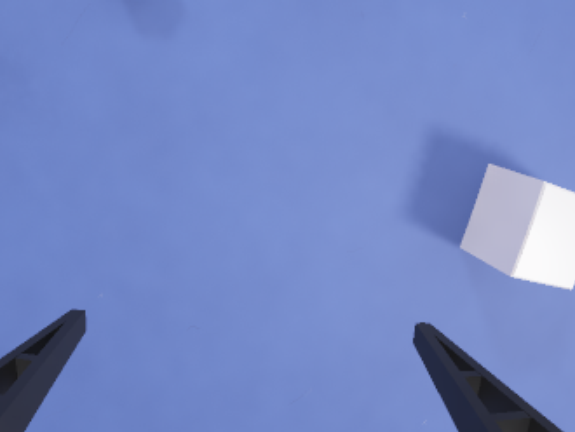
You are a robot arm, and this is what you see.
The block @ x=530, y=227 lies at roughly 8.7 inches from the camera.
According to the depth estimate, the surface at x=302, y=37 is 8.4 inches from the camera.
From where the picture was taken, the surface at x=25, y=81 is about 7.4 inches away.
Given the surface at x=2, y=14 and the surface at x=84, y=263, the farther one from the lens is the surface at x=84, y=263.
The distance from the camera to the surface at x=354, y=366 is 10.3 inches.
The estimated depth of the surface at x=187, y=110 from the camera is 8.2 inches.
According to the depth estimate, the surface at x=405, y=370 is 10.7 inches from the camera.
